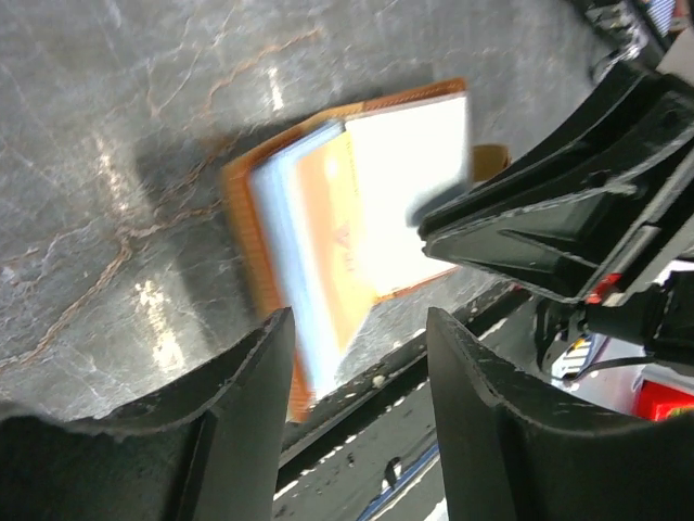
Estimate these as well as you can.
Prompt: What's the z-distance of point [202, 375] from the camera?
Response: Around 9.4 centimetres.

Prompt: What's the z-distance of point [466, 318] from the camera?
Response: Around 33.7 centimetres.

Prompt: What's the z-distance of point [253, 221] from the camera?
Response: Around 17.3 centimetres.

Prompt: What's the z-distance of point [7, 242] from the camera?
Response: Around 14.0 centimetres.

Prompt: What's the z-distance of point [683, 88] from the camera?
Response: Around 18.4 centimetres.

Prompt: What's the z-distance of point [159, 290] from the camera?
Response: Around 17.4 centimetres.

